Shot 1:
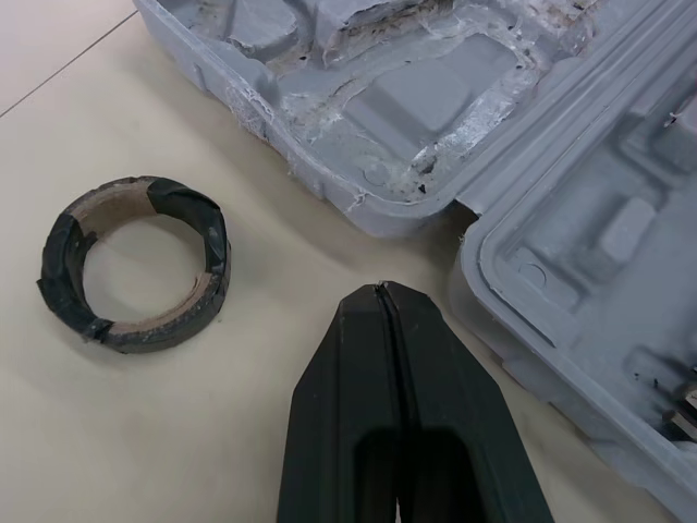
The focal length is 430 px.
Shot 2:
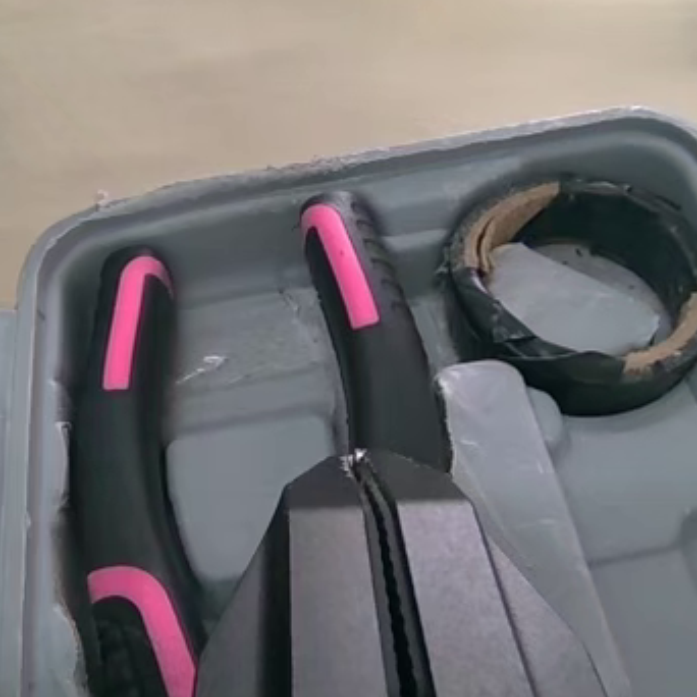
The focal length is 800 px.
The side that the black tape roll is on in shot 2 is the right.
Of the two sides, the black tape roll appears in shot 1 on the left.
